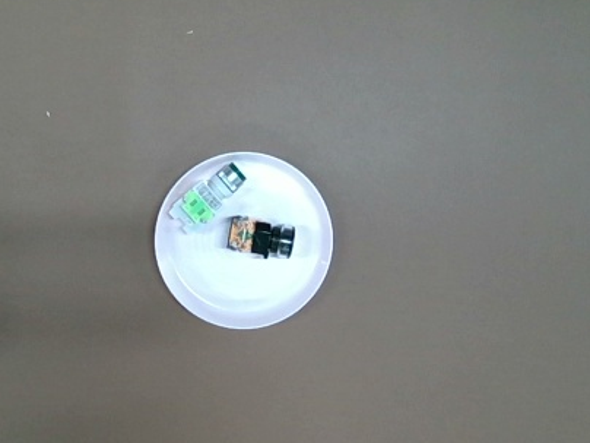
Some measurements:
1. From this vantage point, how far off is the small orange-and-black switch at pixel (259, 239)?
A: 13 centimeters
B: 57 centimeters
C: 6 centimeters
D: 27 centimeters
B: 57 centimeters
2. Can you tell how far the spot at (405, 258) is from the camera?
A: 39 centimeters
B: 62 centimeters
B: 62 centimeters
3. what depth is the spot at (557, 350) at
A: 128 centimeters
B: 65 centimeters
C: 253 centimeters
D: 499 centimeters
B: 65 centimeters
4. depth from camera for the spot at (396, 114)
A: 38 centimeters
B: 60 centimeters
B: 60 centimeters
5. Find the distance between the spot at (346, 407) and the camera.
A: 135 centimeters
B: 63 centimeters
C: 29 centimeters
B: 63 centimeters
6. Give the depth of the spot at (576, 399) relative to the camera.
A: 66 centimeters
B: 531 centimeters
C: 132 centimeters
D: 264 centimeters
A: 66 centimeters
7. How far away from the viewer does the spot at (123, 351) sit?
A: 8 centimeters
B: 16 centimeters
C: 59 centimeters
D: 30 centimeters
C: 59 centimeters
